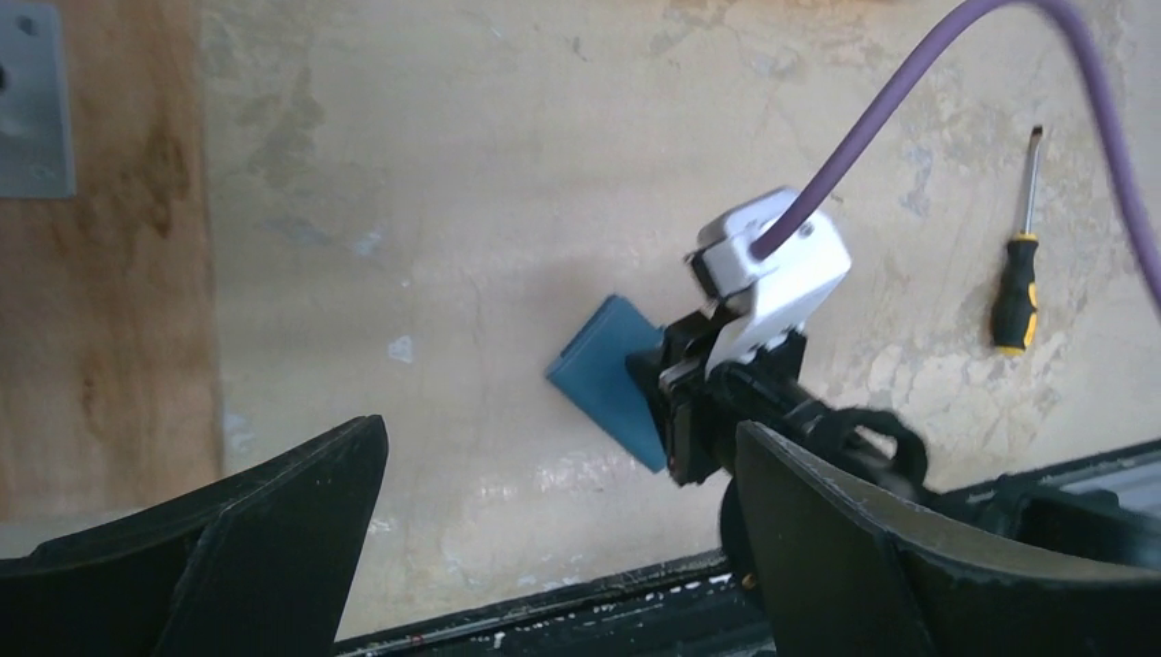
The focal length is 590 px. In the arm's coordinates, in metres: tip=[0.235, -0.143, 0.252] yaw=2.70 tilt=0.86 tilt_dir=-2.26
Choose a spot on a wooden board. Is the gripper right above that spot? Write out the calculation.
Wooden board: at (110, 445)
Where the gripper would land: (472, 363)
Error right in the picture ~ -0.199 m
Error up in the picture ~ -0.042 m
Picture right, in the arm's axes = (cos(yaw), sin(yaw)) = (cos(2.70), sin(2.70)) = (-0.904, 0.427)
Picture up, in the arm's axes = (-sin(yaw), cos(yaw)) = (-0.427, -0.904)
Move = error right * picture right + error up * picture up = -0.199 * (-0.904, 0.427) + (-0.042) * (-0.427, -0.904) = (0.198, -0.047) m
Goal = tip + move = (0.235, -0.143) + (0.198, -0.047) = (0.433, -0.190) m
Distance to move = sqrt(0.198**2 + (-0.047)**2) = 0.204 m
Lined up (within 0.02 m)? 0.204 >= 0.02, so no
